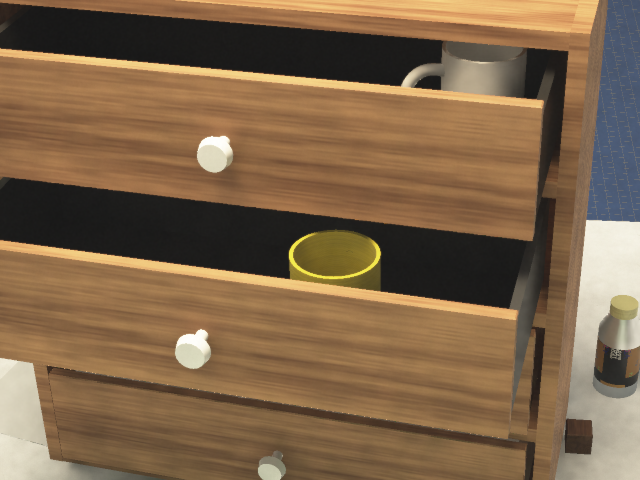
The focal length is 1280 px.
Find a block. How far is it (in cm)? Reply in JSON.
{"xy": [578, 436], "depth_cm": 134.7}
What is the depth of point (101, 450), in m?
1.327
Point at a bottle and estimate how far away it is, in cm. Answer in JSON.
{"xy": [618, 349], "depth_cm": 140.3}
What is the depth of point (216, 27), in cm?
118.9
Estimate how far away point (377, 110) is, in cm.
93.6
